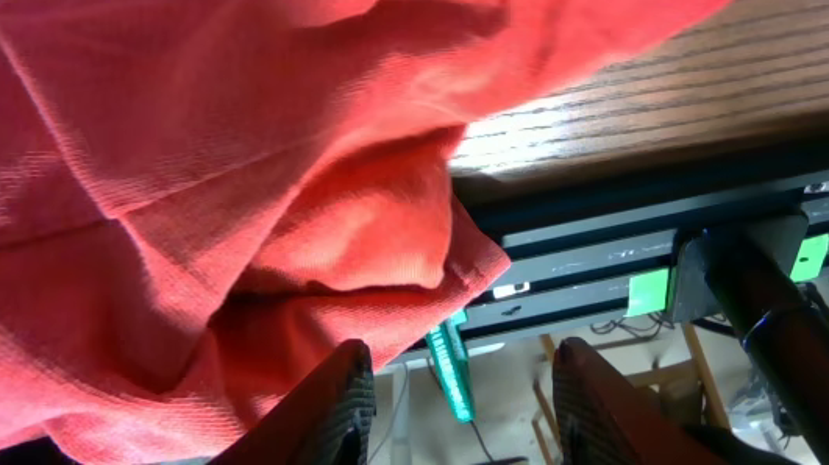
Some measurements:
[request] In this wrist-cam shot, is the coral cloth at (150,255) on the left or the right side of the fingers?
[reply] With respect to the fingers, the coral cloth is located on the left.
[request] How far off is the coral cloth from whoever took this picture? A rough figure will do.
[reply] The coral cloth is at a depth of 10 cm.
